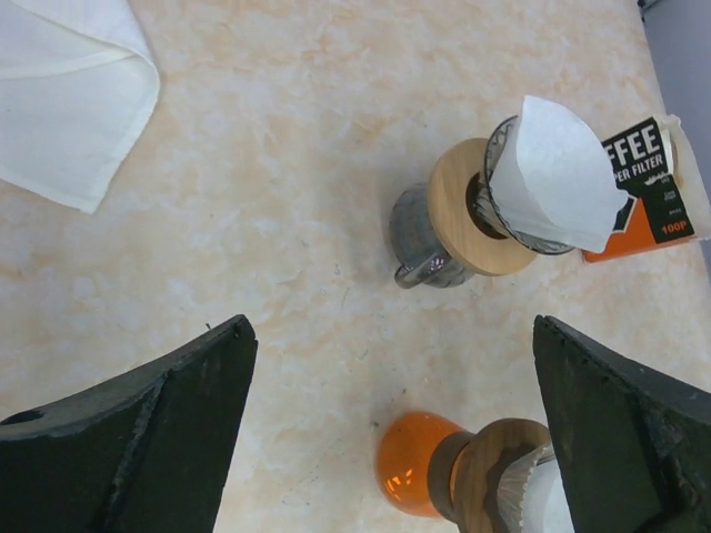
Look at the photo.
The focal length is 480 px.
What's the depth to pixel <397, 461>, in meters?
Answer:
about 0.403 m
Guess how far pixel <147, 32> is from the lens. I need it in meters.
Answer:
about 0.422 m
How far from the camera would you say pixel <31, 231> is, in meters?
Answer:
about 0.362 m
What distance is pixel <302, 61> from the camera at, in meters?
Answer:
about 0.477 m
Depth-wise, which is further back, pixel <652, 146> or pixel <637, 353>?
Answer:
pixel <637, 353>
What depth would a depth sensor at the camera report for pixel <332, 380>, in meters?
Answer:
about 0.428 m
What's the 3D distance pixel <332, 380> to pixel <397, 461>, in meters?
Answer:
about 0.088 m
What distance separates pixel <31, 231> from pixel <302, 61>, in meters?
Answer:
about 0.278 m
